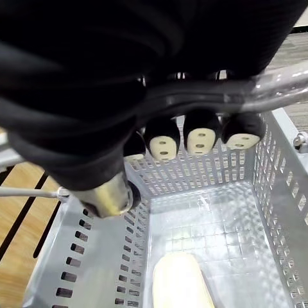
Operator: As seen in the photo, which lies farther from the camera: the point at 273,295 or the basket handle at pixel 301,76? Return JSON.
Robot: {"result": "point at 273,295"}
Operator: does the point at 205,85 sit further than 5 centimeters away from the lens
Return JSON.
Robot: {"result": true}
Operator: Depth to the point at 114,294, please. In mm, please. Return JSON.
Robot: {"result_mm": 240}
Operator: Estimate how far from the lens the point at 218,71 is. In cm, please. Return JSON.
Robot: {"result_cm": 7.5}
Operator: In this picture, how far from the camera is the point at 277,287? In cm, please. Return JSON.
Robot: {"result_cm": 24.7}
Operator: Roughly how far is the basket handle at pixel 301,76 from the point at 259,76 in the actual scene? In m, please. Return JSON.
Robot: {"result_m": 0.014}
